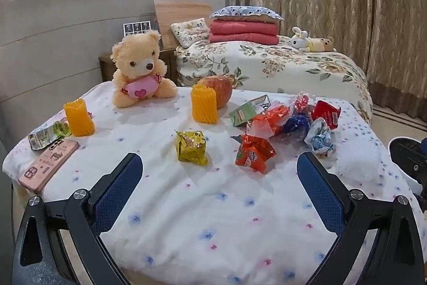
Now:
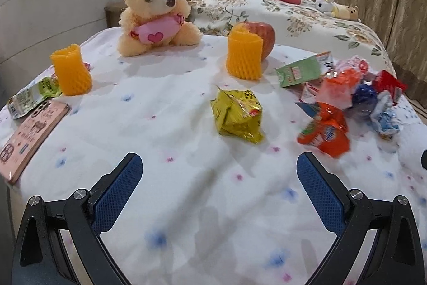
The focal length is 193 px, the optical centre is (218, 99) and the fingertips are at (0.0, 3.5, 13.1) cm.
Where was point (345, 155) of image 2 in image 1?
[272, 171]
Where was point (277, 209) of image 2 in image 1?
[211, 204]
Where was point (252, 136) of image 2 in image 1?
[200, 161]
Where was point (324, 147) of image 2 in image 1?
[253, 166]
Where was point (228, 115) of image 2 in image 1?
[180, 147]
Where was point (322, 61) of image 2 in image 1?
[259, 103]
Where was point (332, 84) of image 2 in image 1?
[256, 121]
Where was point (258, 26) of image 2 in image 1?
[215, 81]
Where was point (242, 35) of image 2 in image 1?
[200, 90]
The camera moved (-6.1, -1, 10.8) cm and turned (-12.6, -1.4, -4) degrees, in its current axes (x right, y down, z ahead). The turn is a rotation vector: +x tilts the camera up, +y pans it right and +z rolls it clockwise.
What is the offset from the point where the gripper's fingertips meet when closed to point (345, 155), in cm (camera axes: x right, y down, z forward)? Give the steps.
Same point in image 1: (272, 171)
Lens distortion: too large to triangulate
Estimated depth ≈ 18.3 cm
Right of the camera ≈ 15.1 cm
Down from the camera ≈ 6.6 cm
From the fingertips = (right, down, depth) − fingertips = (15.1, 6.6, 18.3) − (0.0, 3.5, 13.1) = (15.1, 3.1, 5.2) cm
If I closed now, would that point be between the fingertips? no
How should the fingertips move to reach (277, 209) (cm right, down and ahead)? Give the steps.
Same point in image 1: (211, 204)
Lens distortion: too large to triangulate
Estimated depth ≈ 13.8 cm
Right of the camera ≈ 5.1 cm
Down from the camera ≈ 9.3 cm
From the fingertips = (right, down, depth) − fingertips = (5.1, 9.3, 13.8) − (0.0, 3.5, 13.1) = (5.1, 5.8, 0.7) cm
If I closed now, would that point be between the fingertips? no
